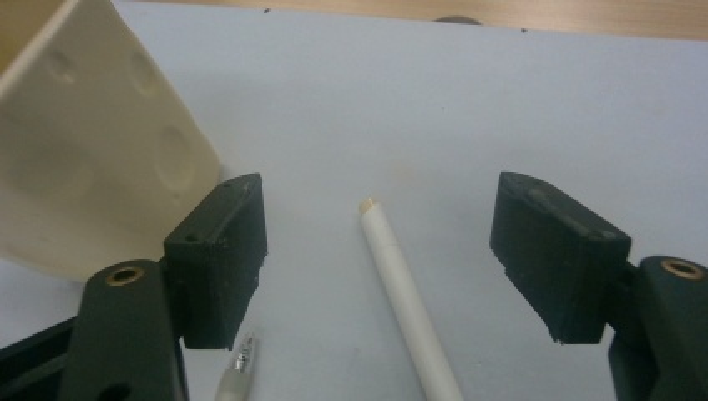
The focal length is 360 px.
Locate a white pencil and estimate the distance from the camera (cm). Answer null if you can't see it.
<408, 304>, 16cm
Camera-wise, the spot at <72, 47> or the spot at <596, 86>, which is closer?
spot at <72, 47>
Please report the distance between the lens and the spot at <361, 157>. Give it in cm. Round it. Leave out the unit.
21
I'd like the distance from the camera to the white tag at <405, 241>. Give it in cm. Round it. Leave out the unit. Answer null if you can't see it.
null
